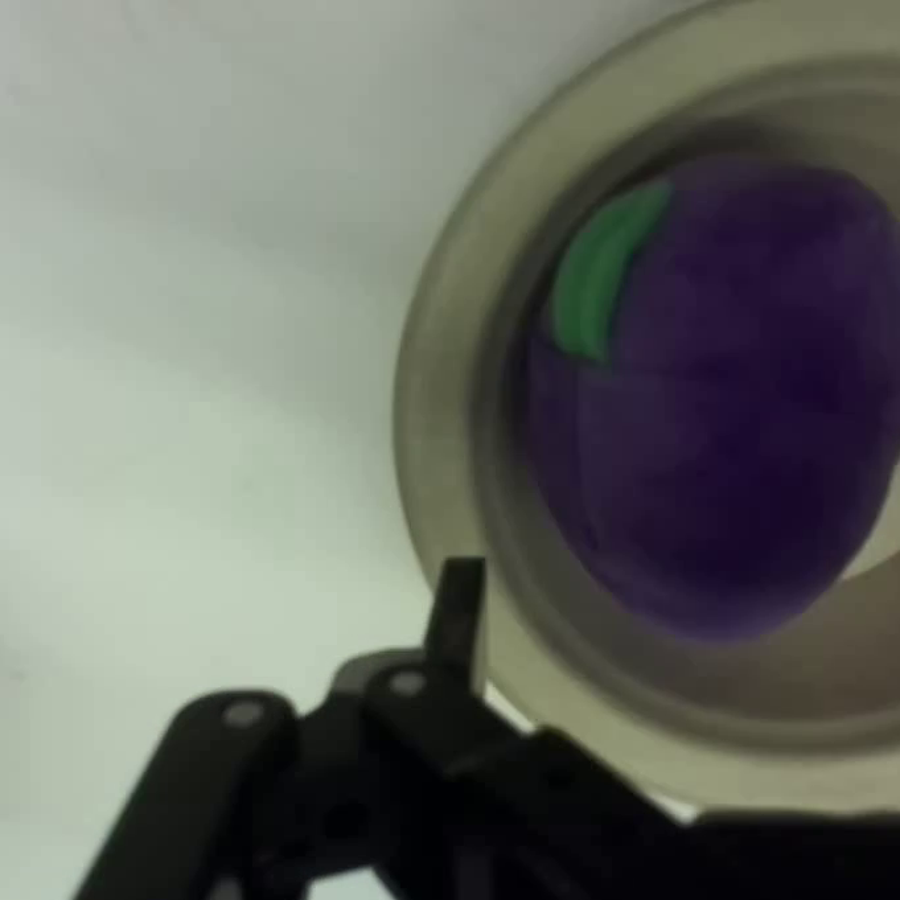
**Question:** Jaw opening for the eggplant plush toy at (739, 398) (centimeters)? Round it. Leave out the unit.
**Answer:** 7

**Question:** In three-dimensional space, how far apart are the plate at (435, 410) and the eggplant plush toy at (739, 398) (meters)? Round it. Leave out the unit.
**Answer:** 0.06

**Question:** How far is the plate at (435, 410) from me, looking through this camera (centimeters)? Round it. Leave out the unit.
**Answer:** 18

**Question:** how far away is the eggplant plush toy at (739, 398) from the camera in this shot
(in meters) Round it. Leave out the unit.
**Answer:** 0.13

